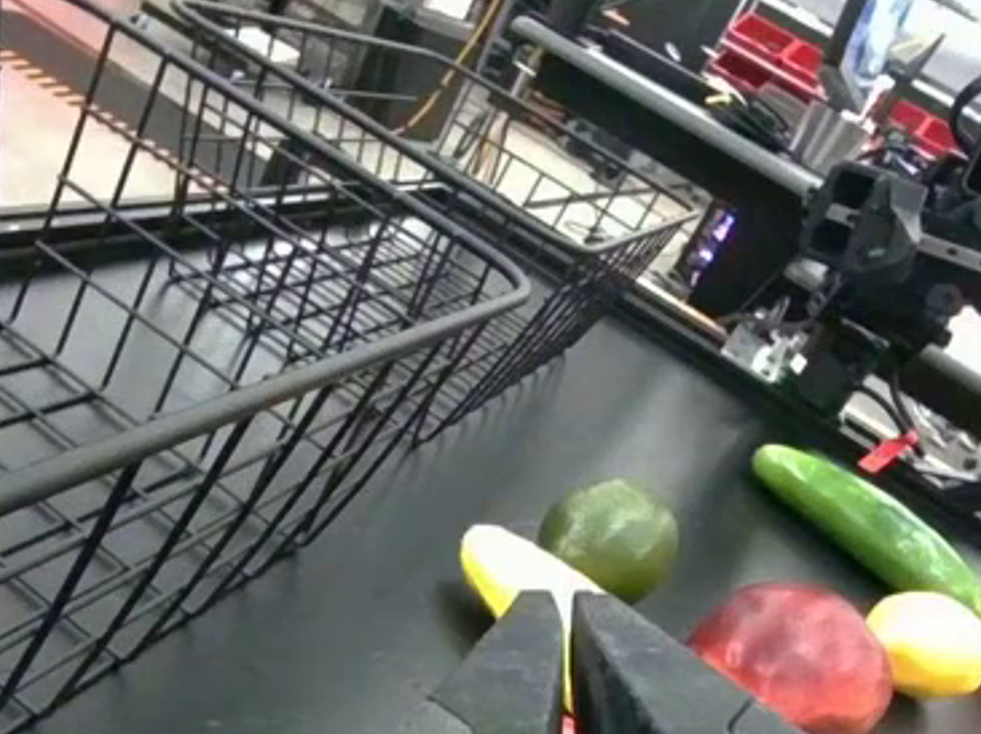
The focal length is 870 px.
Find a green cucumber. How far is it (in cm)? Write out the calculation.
Pixel: (869, 523)
Edge pixels: (855, 556), (899, 502)
Size in pixels = sqrt((899 - 855)^2 + (556 - 502)^2) = 70 px
Physical size: about 4.4 cm
Distance = focal length * physical size / size in pixels = 870 * 4.4 / 70 = 54.7 cm
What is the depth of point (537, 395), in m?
0.52
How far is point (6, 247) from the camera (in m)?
0.37
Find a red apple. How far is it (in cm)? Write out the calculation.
Pixel: (786, 641)
Edge pixels: (729, 597), (883, 709)
Size in pixels = sqrt((883 - 729)^2 + (709 - 597)^2) = 190 px
Physical size: about 6.7 cm
Distance = focal length * physical size / size in pixels = 870 * 6.7 / 190 = 30.7 cm
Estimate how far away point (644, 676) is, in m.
0.08
